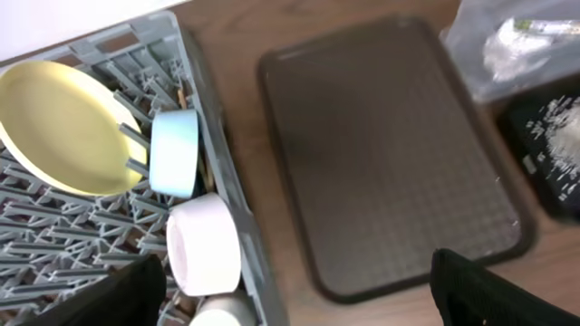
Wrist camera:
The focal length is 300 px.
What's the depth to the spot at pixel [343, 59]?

Approximately 19.1 in.

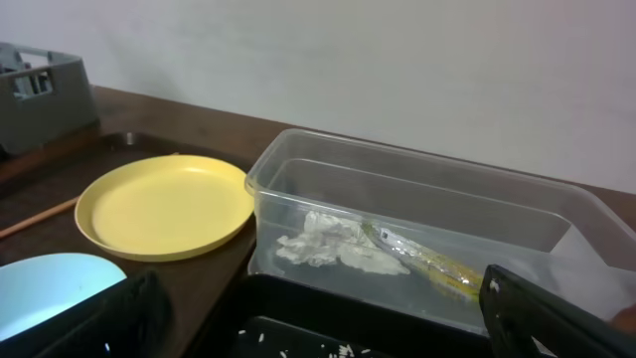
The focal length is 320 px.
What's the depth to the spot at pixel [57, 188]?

Approximately 14.7 in.

